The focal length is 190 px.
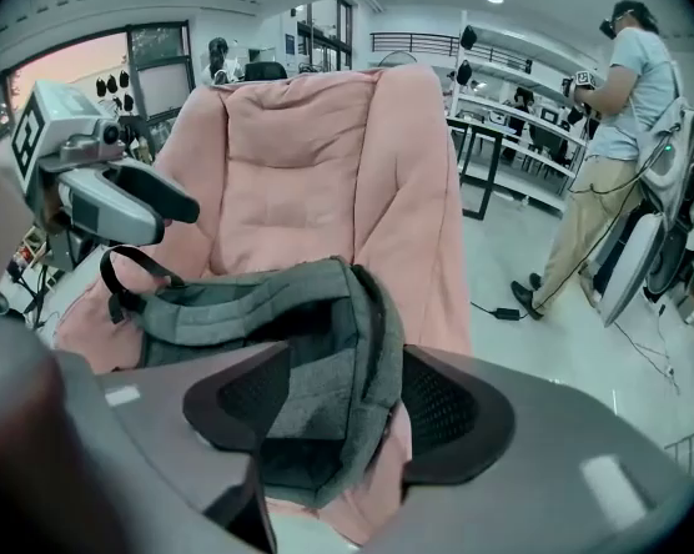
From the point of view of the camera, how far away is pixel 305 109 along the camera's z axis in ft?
0.993

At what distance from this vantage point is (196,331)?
0.846 ft

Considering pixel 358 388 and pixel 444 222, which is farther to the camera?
pixel 444 222

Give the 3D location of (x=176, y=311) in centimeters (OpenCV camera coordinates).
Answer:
(-29.9, 6.9, 26.5)

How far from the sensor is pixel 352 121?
31.9 cm

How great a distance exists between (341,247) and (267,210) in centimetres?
20.5

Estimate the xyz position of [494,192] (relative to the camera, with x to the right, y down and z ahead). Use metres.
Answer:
(1.849, -0.994, 1.837)

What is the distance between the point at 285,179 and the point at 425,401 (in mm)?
463

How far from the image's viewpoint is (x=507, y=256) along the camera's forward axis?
3.649 ft

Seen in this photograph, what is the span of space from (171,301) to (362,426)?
0.371 meters

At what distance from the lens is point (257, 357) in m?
0.074

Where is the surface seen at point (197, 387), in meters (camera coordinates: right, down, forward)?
(-0.043, 0.033, 0.043)

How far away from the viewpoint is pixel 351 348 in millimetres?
159

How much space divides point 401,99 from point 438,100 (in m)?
0.068

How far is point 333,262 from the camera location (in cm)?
24.4

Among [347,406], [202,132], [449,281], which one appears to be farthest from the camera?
[202,132]

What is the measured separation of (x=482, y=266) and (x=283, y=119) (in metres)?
1.272

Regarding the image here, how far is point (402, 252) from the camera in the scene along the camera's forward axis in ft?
0.729

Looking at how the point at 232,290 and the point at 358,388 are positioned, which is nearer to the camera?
the point at 358,388

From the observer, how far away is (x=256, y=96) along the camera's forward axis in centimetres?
29.6

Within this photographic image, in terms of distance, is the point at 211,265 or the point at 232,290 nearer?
the point at 232,290

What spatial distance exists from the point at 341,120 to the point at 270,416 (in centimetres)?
46.1

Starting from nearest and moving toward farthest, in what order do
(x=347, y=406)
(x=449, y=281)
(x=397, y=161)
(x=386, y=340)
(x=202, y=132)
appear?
(x=347, y=406) → (x=386, y=340) → (x=449, y=281) → (x=397, y=161) → (x=202, y=132)
